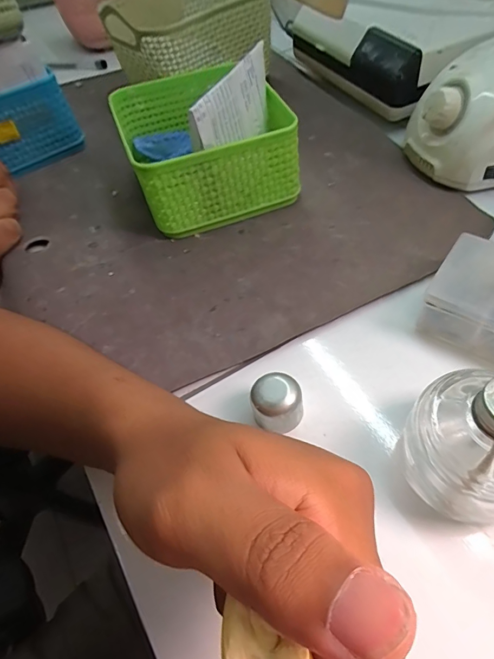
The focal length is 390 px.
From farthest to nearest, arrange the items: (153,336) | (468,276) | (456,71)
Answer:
(456,71)
(153,336)
(468,276)

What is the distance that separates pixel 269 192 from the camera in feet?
1.126

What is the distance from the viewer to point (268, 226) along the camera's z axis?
1.146 ft

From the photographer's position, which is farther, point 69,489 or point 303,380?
point 69,489

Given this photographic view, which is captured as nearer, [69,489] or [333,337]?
[333,337]

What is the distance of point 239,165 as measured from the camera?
1.043 ft

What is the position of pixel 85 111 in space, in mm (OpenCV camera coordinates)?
(-177, -241, 506)

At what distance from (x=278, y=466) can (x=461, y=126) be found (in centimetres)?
33.6

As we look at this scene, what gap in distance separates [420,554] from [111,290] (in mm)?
276

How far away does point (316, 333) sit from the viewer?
274mm

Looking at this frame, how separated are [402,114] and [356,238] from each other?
163mm

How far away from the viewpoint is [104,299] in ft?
1.039

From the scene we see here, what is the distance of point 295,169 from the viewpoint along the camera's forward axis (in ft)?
1.114

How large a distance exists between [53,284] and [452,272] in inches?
11.48

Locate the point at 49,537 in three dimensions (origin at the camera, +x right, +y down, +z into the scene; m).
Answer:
(-0.435, 0.468, 0.880)

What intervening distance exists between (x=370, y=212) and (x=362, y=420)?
0.191 metres

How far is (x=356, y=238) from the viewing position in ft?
1.053

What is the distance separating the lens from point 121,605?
0.429m

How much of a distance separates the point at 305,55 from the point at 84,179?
294mm

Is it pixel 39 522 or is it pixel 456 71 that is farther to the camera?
pixel 39 522

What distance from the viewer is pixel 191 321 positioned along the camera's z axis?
293mm

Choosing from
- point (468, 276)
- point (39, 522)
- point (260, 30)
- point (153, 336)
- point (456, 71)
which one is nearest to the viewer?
point (468, 276)

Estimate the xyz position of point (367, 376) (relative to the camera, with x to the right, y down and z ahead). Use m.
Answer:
(0.080, 0.032, 0.248)
